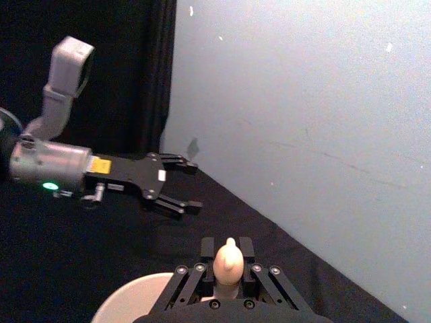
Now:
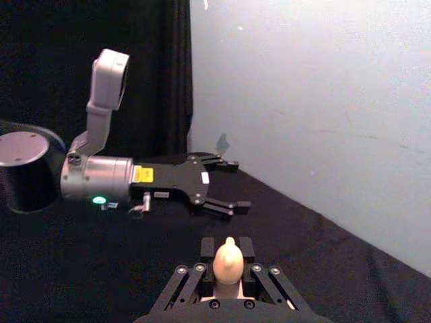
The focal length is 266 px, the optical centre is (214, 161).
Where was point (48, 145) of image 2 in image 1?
[2, 126]
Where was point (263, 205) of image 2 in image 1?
[223, 210]
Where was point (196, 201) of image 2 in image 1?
[149, 196]
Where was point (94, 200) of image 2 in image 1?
[45, 185]
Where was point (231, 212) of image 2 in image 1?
[181, 211]
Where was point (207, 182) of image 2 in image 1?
[162, 179]
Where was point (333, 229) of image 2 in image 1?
[285, 239]
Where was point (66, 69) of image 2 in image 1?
[41, 55]
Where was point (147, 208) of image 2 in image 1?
[98, 199]
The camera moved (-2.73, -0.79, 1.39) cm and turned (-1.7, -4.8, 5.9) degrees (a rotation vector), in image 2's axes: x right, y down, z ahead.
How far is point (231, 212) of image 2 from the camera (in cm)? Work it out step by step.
In image 1: (181, 211)
Lens distortion: small
Without the rotation = (181, 211) rotated by (1.7, 4.8, -5.9) degrees = (208, 205)
Disparity in x = 208 - 231 = -23 px
Pixels from centre = 208 - 214 = -6 px
Depth = (focal length × move right - pixels from centre × move ahead) / disparity = (266 × (-2.73) - (-6) × 1.39) / (-23) = (-726.18 - (-8.34)) / (-23) = -717.84 / (-23) = 31.2 cm
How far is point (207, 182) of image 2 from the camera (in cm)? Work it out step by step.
In image 1: (162, 179)
Lens distortion: small
Without the rotation = (162, 179) rotated by (1.7, 4.8, -5.9) degrees = (187, 175)
Disparity in x = 187 - 207 = -20 px
Pixels from centre = 187 - 214 = -27 px
Depth = (focal length × move right - pixels from centre × move ahead) / disparity = (266 × (-2.73) - (-27) × 1.39) / (-20) = (-726.18 - (-37.53)) / (-20) = -688.65 / (-20) = 34.4 cm
